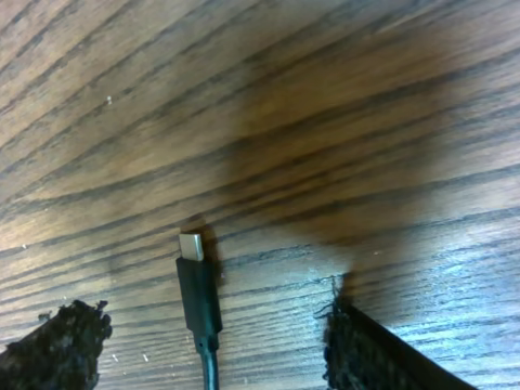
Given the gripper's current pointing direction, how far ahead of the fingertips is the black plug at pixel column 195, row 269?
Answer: 0.6 cm
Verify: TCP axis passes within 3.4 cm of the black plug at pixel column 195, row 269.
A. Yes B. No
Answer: A.
